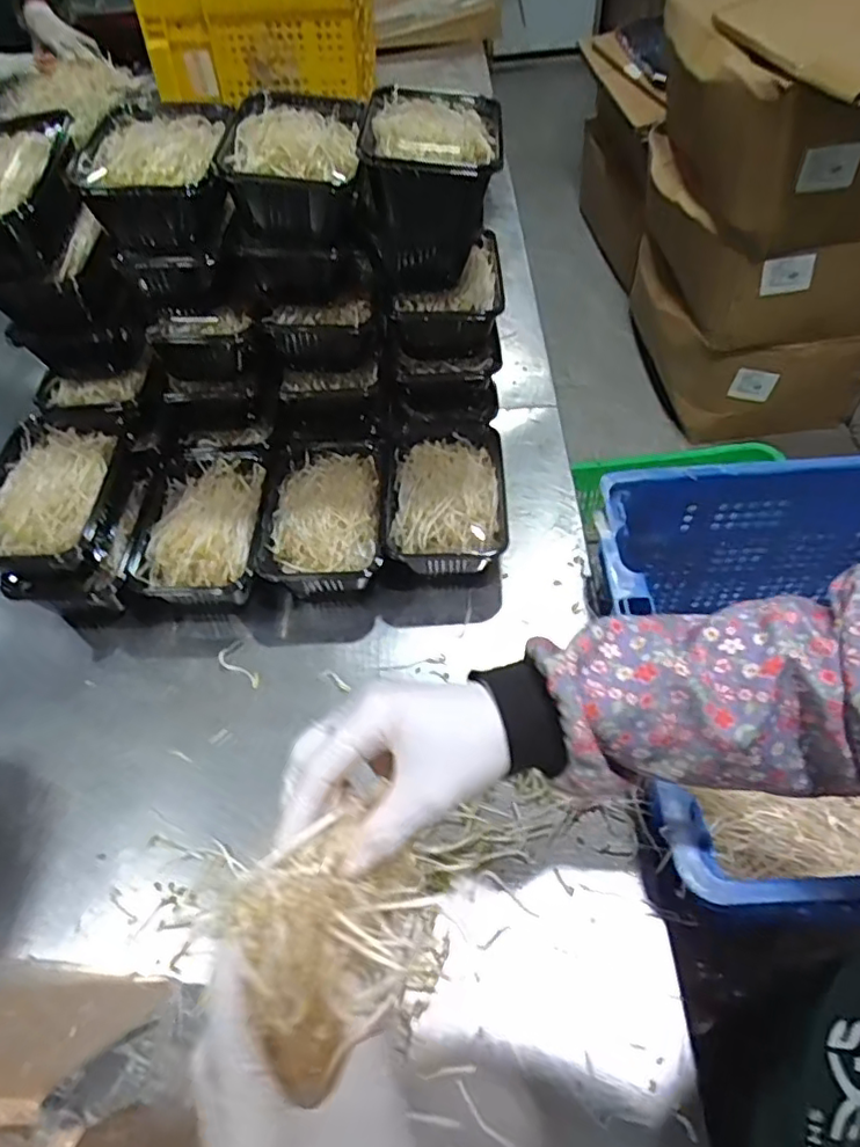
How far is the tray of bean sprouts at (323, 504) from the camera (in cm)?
71.5
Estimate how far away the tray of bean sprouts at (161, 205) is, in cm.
62.4
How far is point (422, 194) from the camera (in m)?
0.58
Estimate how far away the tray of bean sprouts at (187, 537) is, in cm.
71.6
